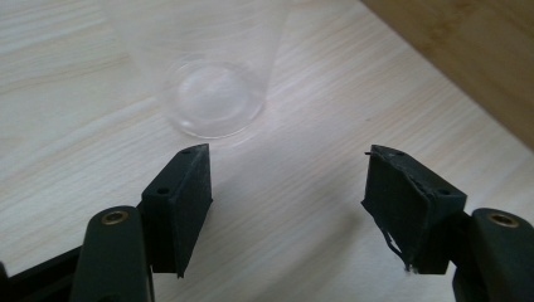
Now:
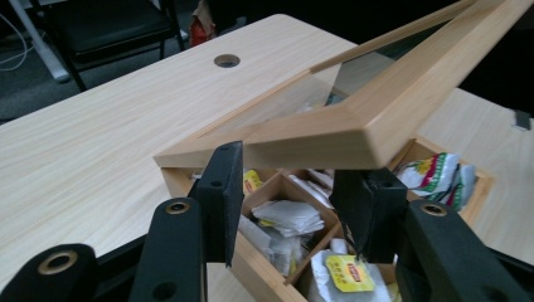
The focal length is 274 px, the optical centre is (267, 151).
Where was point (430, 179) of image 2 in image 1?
out of view
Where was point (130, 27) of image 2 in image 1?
out of view
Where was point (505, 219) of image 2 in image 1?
out of view
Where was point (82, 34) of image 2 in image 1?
out of view
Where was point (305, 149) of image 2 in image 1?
moved
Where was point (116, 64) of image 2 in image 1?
out of view
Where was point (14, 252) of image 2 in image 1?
out of view
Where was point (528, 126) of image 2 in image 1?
out of view
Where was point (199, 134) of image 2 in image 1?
out of view
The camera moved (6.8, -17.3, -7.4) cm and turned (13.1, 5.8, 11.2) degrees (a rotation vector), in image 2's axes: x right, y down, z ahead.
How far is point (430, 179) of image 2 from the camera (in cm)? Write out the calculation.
Same point in image 1: out of view, so can't triangulate
Depth by eye ≈ 26.4 cm
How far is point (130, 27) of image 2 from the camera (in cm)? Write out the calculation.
Same point in image 1: out of view, so can't triangulate
Depth by eye ≈ 102.4 cm
